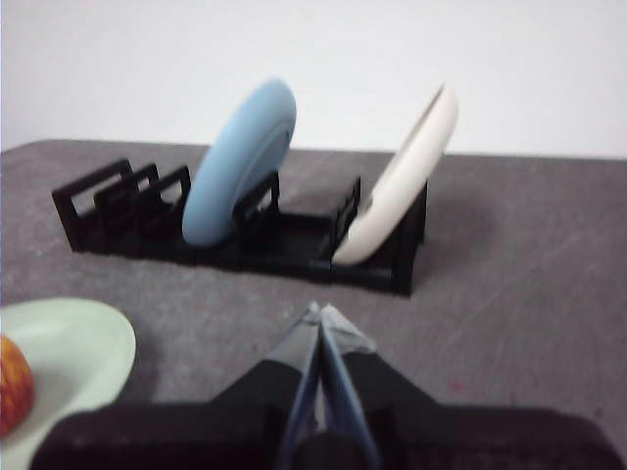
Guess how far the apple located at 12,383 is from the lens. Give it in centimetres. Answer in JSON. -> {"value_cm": 28}
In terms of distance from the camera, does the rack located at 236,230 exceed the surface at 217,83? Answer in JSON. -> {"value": false}
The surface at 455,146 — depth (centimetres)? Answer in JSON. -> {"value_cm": 76}
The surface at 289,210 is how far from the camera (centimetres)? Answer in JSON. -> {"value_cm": 60}
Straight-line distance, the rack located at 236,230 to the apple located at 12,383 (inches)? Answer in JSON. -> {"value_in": 9}
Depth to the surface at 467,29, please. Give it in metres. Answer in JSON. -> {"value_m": 0.67}
